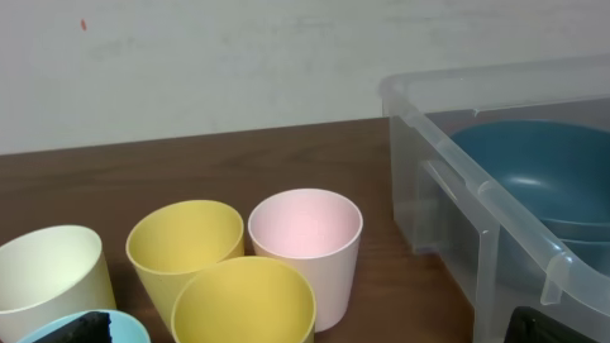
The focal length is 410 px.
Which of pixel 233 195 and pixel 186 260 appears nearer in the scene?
pixel 186 260

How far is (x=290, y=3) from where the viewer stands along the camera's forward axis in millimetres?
530

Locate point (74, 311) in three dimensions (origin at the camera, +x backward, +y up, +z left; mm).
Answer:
(-235, -83, 136)

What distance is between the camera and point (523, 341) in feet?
0.25

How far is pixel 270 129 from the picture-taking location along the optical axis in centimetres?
61.2

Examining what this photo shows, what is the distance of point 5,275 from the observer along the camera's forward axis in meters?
0.26

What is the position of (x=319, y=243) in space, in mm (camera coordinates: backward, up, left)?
(-318, -56, -11)

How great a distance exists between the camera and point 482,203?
0.22m

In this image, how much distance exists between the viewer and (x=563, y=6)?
0.57m

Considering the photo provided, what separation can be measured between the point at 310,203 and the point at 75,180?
355 mm

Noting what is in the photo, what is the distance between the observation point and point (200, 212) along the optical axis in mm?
304

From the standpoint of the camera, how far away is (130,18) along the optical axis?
0.52m

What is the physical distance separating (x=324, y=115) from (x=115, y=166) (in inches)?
11.69

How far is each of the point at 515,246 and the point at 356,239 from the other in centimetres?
8.9

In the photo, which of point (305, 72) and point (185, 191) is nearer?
point (185, 191)

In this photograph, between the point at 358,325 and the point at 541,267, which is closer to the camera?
the point at 541,267

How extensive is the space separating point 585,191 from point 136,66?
0.53 metres

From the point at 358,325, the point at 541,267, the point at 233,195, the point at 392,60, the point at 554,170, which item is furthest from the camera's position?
the point at 392,60

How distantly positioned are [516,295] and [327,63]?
0.42 m

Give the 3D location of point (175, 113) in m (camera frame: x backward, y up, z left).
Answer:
(-0.583, 0.082, 0.184)

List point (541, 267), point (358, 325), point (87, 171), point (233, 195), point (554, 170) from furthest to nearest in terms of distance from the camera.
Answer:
point (87, 171) → point (233, 195) → point (554, 170) → point (358, 325) → point (541, 267)

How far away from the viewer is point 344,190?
0.46 m

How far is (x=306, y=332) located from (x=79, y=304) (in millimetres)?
137
